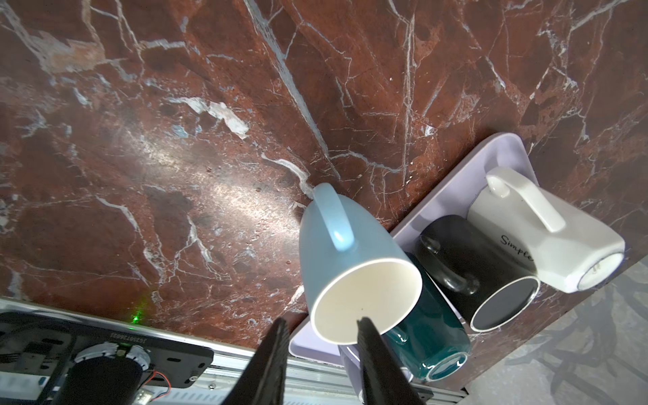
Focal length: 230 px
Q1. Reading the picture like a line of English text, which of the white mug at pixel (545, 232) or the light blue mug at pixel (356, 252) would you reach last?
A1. The white mug

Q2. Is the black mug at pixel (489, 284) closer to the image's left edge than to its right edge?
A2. No

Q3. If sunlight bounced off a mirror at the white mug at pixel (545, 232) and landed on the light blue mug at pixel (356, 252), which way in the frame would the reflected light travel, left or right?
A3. Left

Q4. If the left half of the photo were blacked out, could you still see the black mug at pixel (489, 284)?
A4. Yes

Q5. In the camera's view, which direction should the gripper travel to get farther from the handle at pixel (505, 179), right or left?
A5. Left

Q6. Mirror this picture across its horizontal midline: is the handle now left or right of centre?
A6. Right

